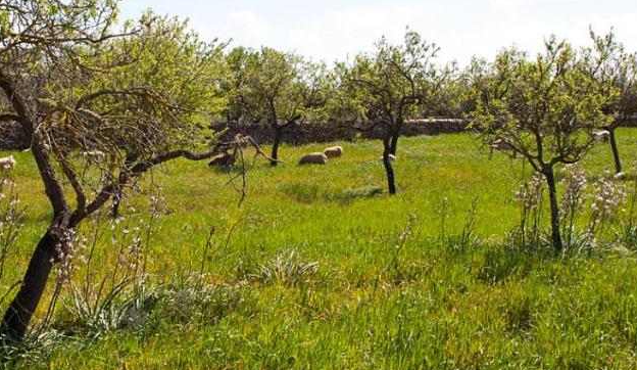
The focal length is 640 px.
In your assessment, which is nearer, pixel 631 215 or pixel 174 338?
pixel 174 338

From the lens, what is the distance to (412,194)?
1903 cm

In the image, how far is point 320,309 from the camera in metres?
7.93

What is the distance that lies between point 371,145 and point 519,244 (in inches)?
1115

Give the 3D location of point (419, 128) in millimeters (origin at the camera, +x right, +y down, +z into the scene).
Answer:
(7535, -4207, 47030)

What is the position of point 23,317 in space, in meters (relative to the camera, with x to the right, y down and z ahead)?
(-3.06, 1.38, 6.89)

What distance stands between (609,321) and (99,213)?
19.9 feet

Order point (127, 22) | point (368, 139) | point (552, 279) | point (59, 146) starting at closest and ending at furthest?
point (59, 146), point (552, 279), point (127, 22), point (368, 139)

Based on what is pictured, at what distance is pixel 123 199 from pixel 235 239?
5.05 meters

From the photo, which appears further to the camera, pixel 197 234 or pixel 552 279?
pixel 197 234

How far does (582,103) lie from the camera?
11.5 metres

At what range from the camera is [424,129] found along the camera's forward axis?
47471 mm

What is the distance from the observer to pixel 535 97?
1154 centimetres

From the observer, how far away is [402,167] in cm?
2628

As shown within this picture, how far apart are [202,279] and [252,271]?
4.91 ft

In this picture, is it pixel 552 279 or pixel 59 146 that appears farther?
pixel 552 279

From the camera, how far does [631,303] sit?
747 cm

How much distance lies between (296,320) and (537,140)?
6621mm

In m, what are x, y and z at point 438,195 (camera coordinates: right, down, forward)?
(3.49, 0.31, 18.27)

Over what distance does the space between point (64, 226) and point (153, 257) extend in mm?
4009

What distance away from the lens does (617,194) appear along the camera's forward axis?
536 inches

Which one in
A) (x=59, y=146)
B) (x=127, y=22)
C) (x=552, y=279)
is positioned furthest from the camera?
(x=127, y=22)

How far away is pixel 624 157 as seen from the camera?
28.2 meters
